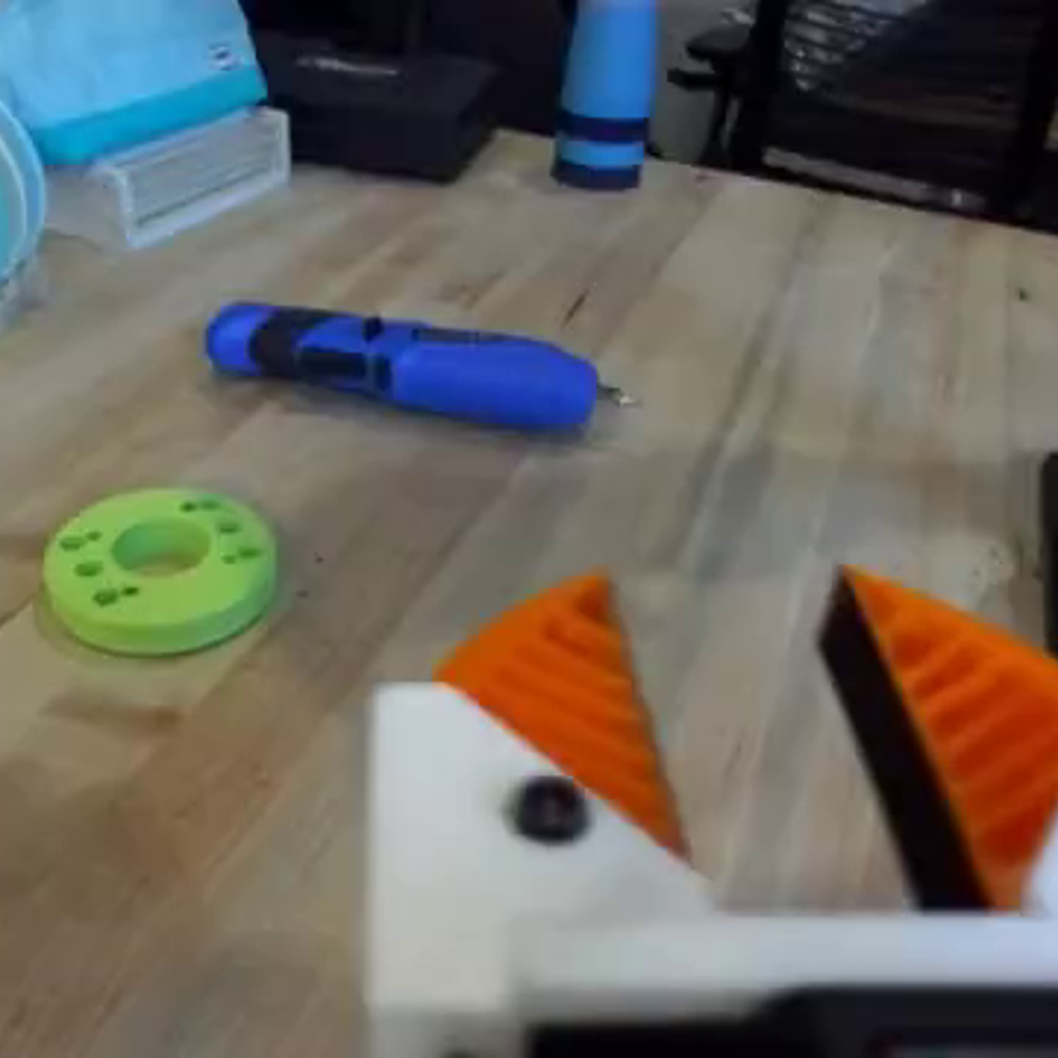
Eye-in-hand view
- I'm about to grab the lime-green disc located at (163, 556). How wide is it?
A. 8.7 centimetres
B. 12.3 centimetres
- A
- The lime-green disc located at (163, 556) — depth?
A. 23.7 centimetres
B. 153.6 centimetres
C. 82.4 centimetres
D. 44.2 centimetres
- D
